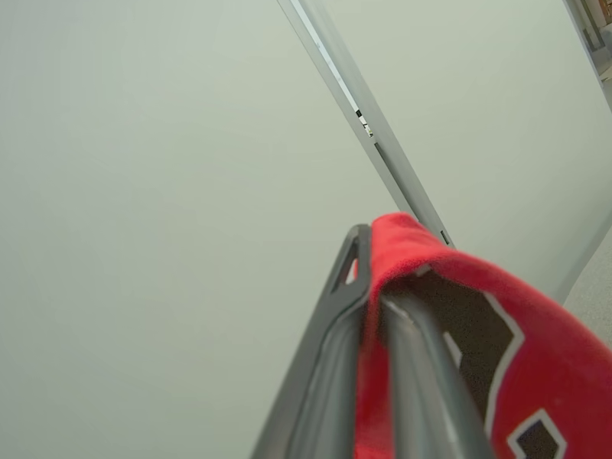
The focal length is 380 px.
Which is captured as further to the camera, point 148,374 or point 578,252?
point 578,252

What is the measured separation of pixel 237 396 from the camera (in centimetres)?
59.0

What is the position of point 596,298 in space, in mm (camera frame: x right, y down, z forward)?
(460, 112, 529)

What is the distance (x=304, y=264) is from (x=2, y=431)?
43.4 centimetres

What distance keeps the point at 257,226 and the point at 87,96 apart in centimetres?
29.4

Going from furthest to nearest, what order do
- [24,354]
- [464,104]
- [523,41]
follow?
[523,41]
[464,104]
[24,354]

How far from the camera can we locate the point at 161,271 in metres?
0.561

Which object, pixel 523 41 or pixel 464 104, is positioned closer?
pixel 464 104

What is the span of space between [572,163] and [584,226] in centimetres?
19.2

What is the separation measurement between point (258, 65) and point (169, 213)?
0.294m

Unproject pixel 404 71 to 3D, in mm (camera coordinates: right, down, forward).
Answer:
(213, -345, 775)

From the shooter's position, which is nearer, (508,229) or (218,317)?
(218,317)

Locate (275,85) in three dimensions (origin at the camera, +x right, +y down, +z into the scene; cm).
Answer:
(-5.3, -25.4, 65.9)

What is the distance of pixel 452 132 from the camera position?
816 mm

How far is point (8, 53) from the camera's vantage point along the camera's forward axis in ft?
1.651

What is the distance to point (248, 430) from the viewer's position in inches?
23.17

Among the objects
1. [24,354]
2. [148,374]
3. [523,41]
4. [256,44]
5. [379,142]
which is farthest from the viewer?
[523,41]

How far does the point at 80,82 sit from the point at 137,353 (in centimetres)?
37.5

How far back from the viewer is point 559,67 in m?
1.007

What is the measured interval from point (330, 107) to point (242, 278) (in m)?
0.355

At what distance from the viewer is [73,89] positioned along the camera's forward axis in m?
0.529

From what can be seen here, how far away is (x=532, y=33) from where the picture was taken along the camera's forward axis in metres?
0.969

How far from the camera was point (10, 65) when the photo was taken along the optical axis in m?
0.504
